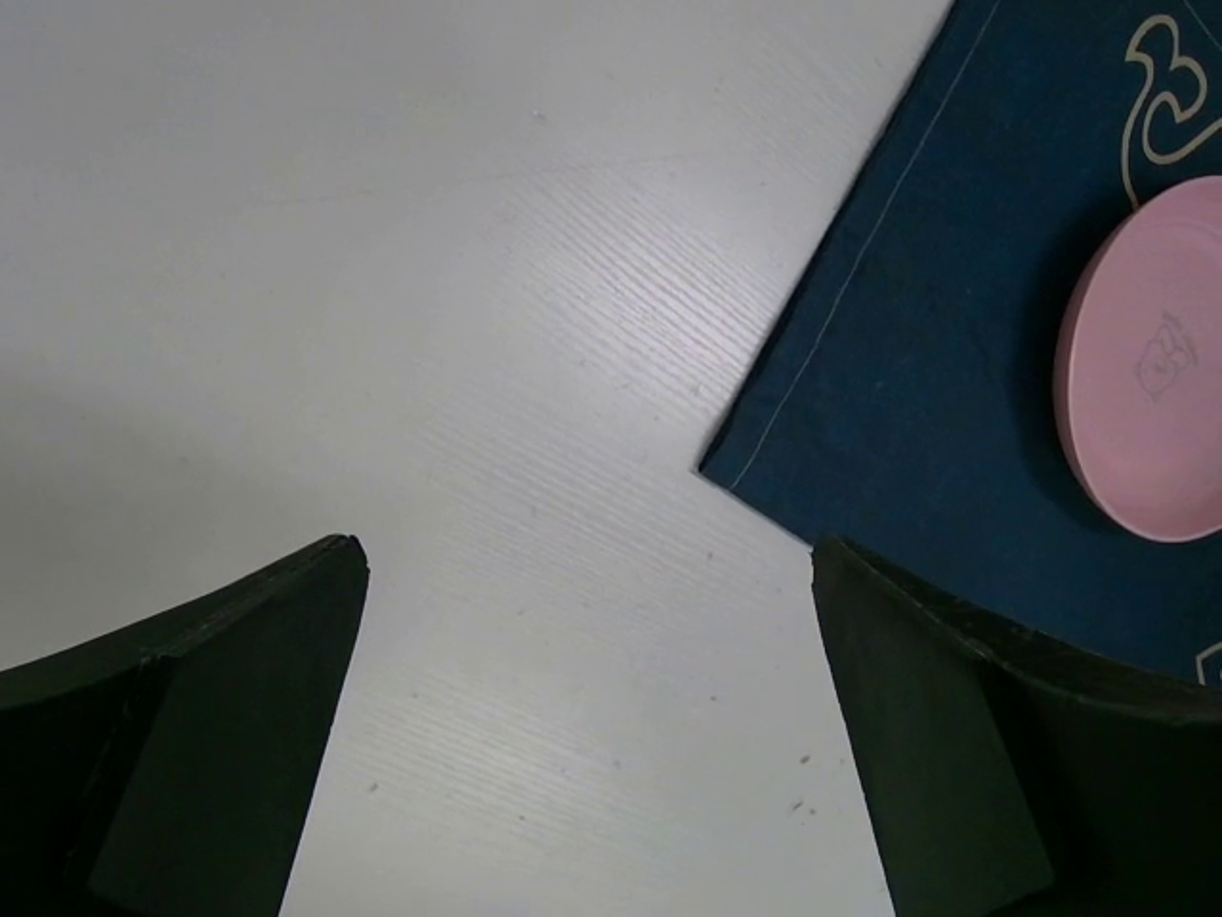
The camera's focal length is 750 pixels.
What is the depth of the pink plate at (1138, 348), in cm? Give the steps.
Physical span ≈ 17.6 cm
Edges: (1137, 211), (1137, 533)
Span in the image = 533 - 211 = 322 px
Depth = focal length · physical span / span in the image = 750 · 17.6 / 322 = 41.0 cm
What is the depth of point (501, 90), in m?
0.297
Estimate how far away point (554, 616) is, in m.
0.341
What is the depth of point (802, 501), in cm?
37.0
